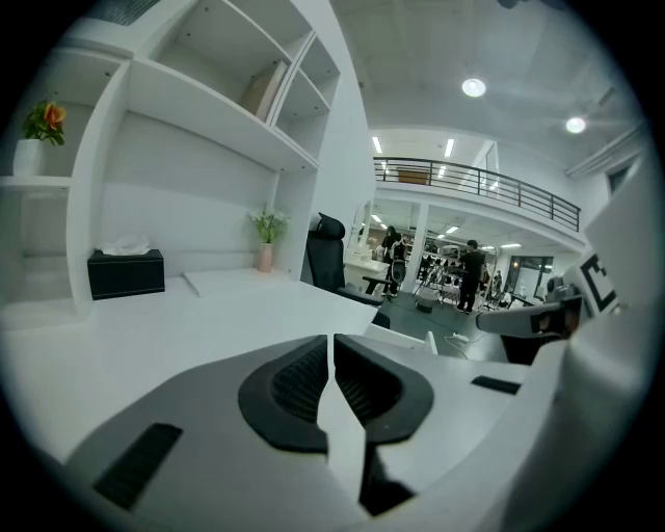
Say which is more distant from the camera: the spot at pixel (200, 363) or the spot at pixel (294, 125).
spot at pixel (294, 125)
how far away is the spot at pixel (469, 266) from the camera in this shot
Measure in cm. Round it. Digits only.
294
How far are the spot at pixel (200, 363) and the spot at pixel (370, 297) from each other? Measure in cm. Round it. Digits only.
68
So which is further, the spot at pixel (325, 243) or the spot at pixel (370, 297)?
spot at pixel (325, 243)
Pick the farther one: the spot at pixel (258, 306) or the spot at pixel (452, 350).
spot at pixel (452, 350)
Distance between the spot at pixel (258, 306) and the spot at pixel (294, 125) please
Measure in cm. Round it. Digits only.
86
